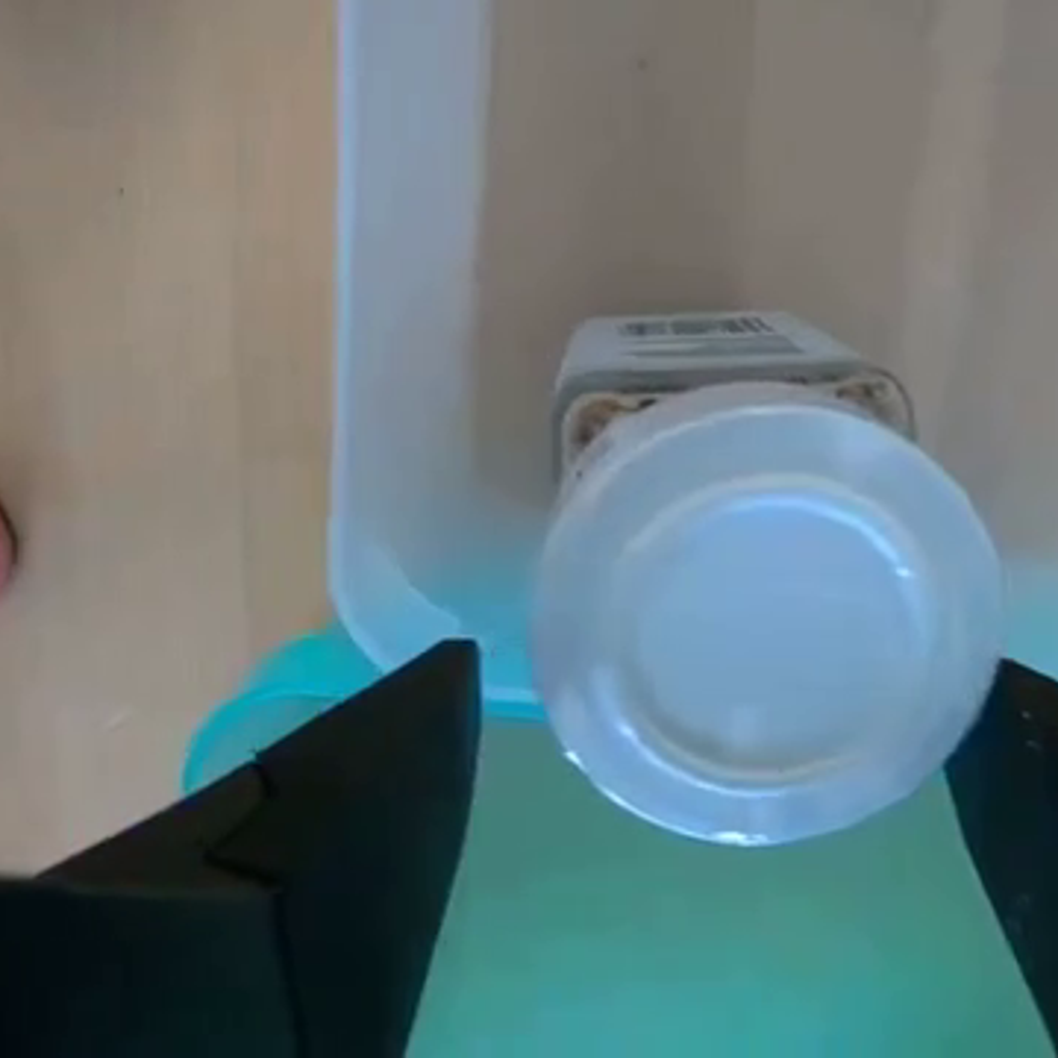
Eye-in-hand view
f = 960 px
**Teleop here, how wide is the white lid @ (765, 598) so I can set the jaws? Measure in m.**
0.044

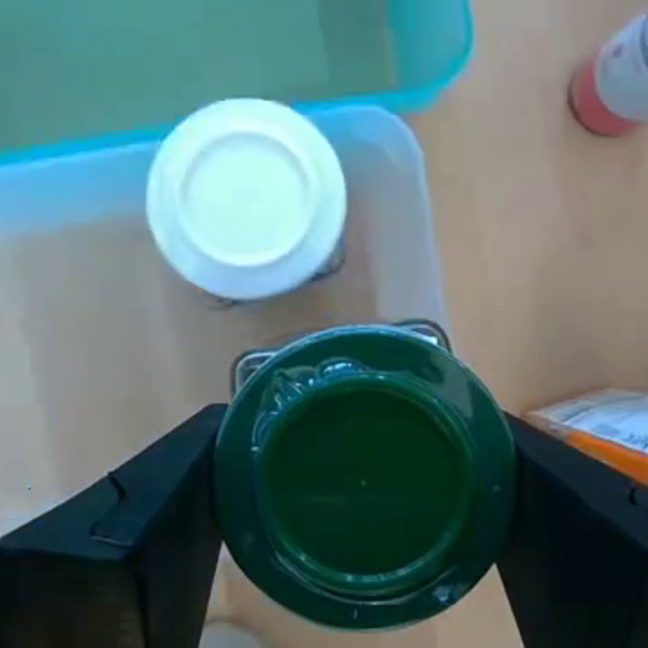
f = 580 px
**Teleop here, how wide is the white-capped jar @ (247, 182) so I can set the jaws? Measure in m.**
0.044

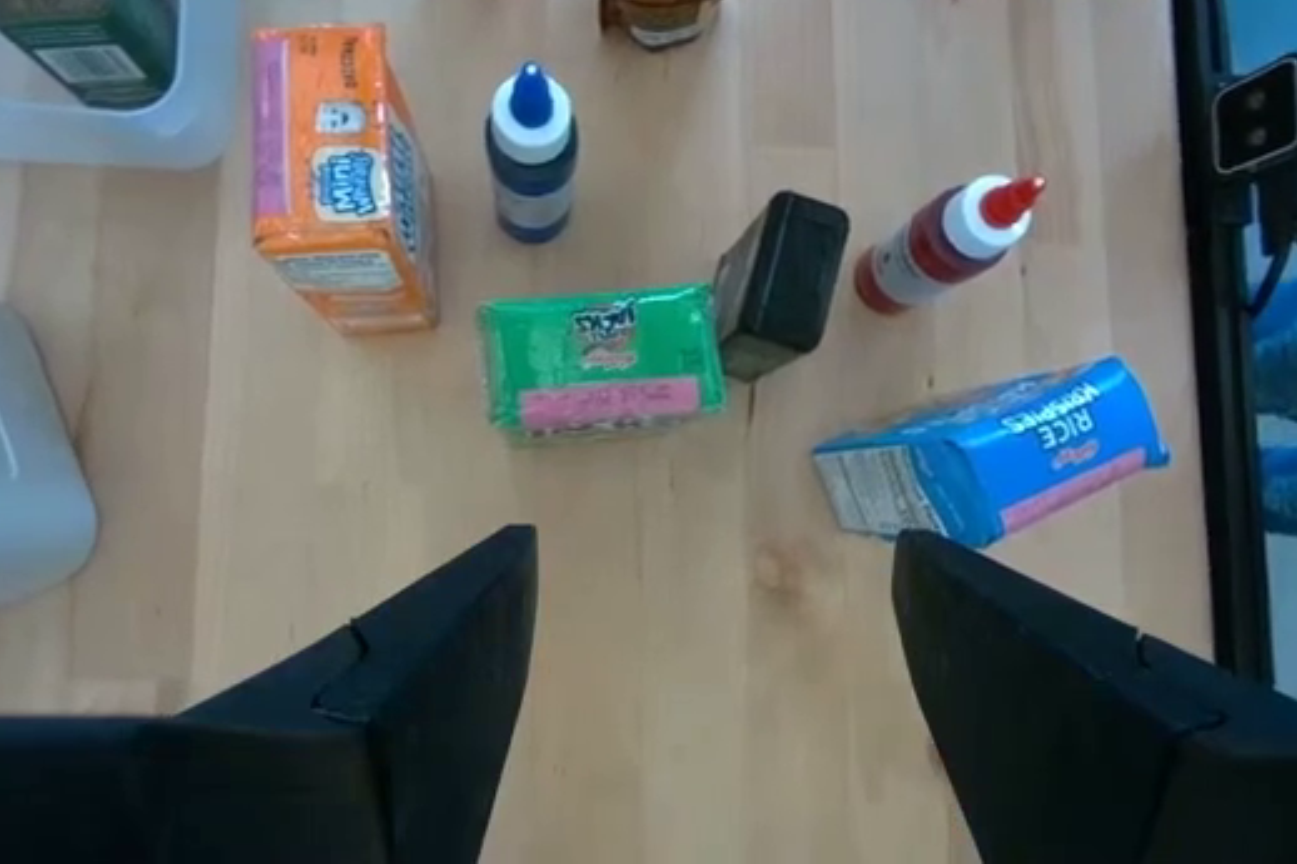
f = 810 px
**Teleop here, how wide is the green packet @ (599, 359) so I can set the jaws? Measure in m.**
0.042

